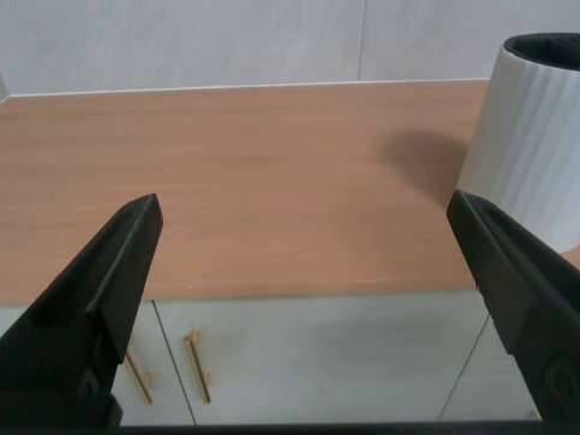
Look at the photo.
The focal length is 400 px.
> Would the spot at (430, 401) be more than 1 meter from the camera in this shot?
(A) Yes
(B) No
(B) No
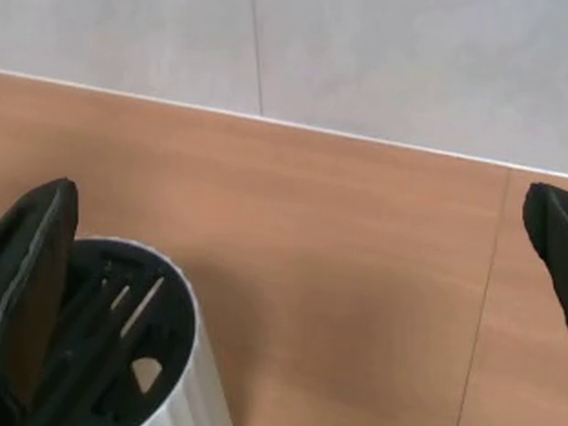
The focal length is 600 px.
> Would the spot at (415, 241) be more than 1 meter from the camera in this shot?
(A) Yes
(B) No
(B) No
